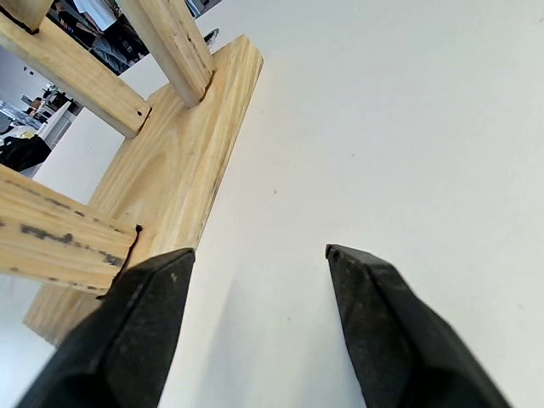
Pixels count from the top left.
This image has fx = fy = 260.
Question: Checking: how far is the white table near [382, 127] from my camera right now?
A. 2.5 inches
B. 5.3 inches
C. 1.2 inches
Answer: B

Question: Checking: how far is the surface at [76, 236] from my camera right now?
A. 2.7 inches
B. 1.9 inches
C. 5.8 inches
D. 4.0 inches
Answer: C

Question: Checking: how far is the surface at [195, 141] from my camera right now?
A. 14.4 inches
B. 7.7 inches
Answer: B

